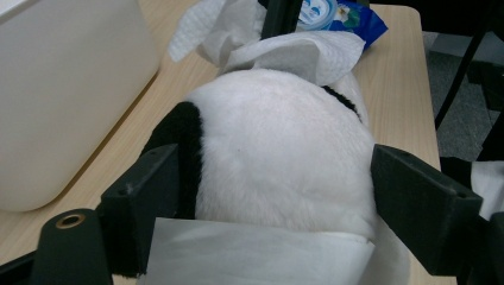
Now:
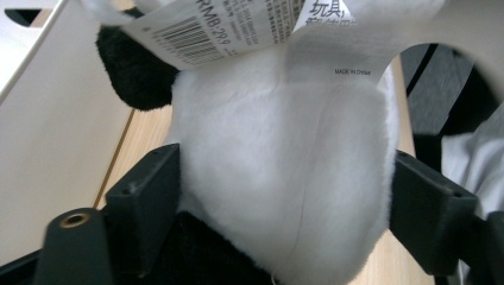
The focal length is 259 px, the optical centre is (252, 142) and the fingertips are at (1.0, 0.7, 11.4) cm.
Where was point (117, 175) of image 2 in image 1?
[126, 129]
